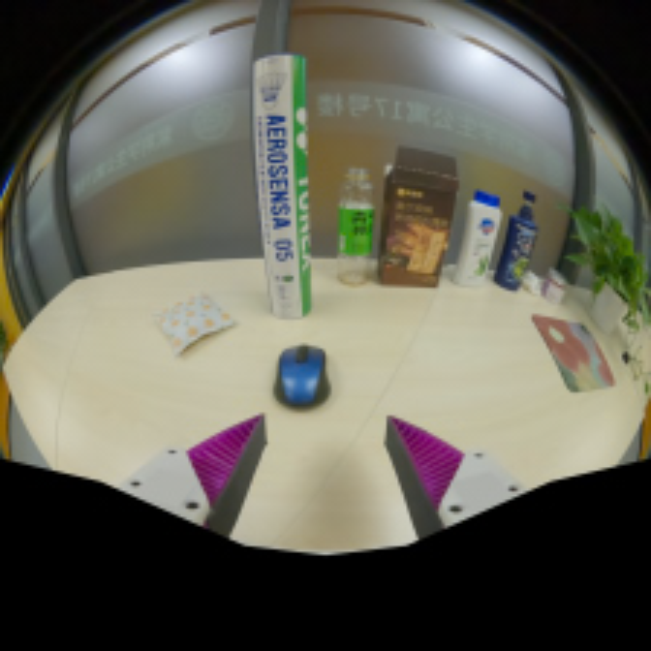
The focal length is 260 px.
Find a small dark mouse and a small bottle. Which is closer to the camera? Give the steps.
Small dark mouse: at (300, 382), depth ≈ 25.7 cm
Small bottle: at (356, 210), depth ≈ 37.7 cm
Compare the depths: 25.7 < 37.7
Closer: small dark mouse
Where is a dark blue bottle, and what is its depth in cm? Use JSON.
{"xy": [521, 236], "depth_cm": 38.8}
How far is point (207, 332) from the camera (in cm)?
36.5
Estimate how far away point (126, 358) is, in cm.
31.4
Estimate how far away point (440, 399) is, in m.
0.271
